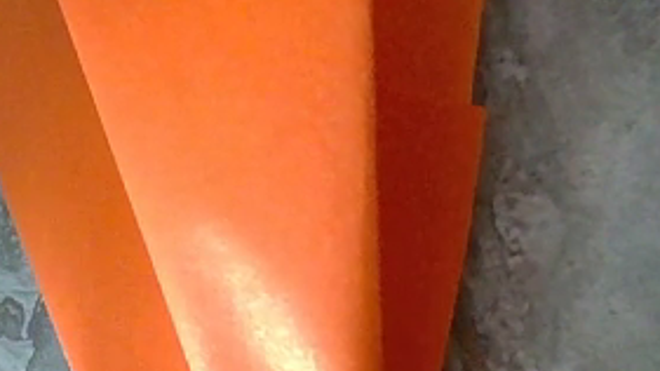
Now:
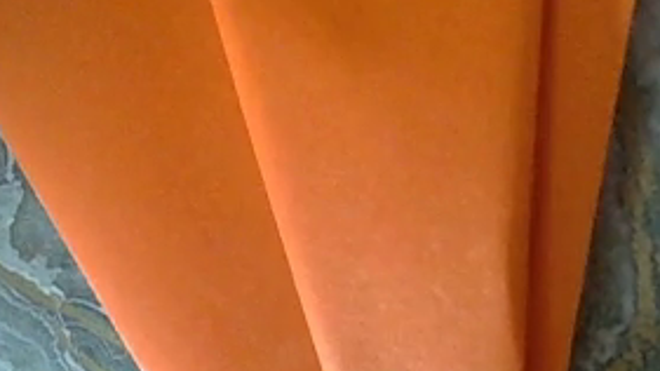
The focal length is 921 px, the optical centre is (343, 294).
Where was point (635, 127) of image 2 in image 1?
[476, 365]
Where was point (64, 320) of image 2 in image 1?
out of view
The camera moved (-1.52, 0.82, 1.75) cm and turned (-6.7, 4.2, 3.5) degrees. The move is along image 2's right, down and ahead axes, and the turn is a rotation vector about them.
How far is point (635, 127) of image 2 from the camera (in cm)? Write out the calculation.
In image 1: (476, 365)
Lens distortion: small
With the camera's turn undone = (476, 365) rotated by (6.7, -4.2, -3.5) degrees = (408, 251)
Shift in x = 408 - 635 = -227 px
Pixels from centre = 408 - 343 = 65 px
Depth = (focal length * move right - pixels from centre * move ahead) / shift = (921 * (-1.52) - 65 * 1.75) / (-227) = (-1399.92 - 113.75) / (-227) = -1513.67 / (-227) = 6.7 cm
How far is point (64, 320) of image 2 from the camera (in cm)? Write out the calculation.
In image 1: out of view, so can't triangulate
Estimated depth ~ 11.2 cm
